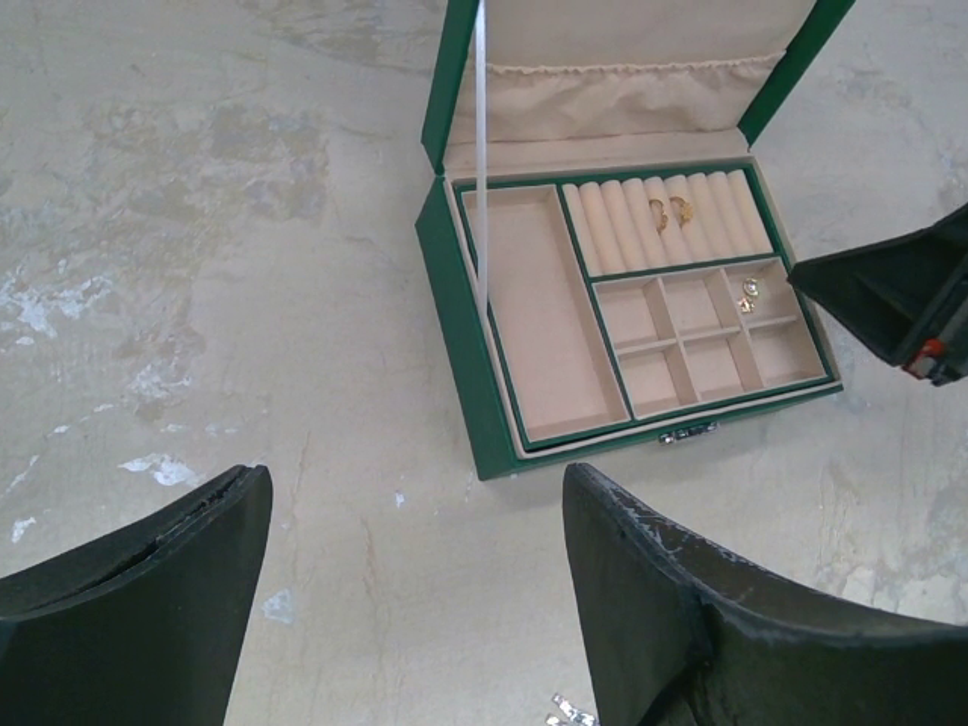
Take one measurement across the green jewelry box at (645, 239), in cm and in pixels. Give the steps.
Physical span ≈ 23.9 cm
Endpoints: (419, 239), (785, 239)
Span in the image = 785 − 419 = 366 px
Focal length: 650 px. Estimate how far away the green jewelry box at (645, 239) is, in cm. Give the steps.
Depth = focal length × physical span / span in the image = 650 × 23.9 / 366 = 42.4 cm
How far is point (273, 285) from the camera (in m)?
0.388
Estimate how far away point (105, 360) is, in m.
0.351
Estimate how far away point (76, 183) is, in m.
0.375
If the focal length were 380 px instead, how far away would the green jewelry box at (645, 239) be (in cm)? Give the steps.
Depth = focal length × physical span / span in the image = 380 × 23.9 / 366 = 24.8 cm
